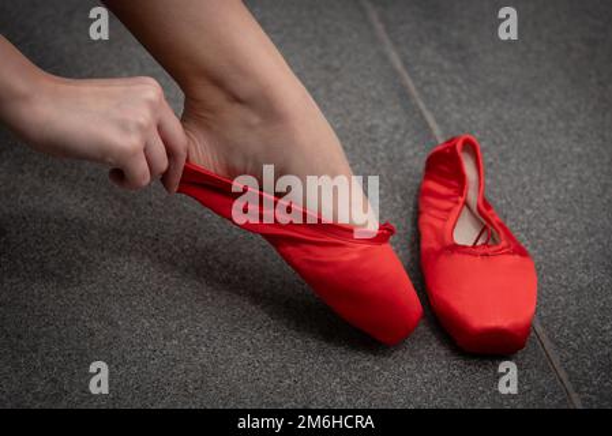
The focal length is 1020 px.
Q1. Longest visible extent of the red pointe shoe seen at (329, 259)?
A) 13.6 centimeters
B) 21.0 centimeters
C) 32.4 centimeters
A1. B

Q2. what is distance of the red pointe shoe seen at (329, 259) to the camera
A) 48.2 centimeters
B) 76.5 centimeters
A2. B

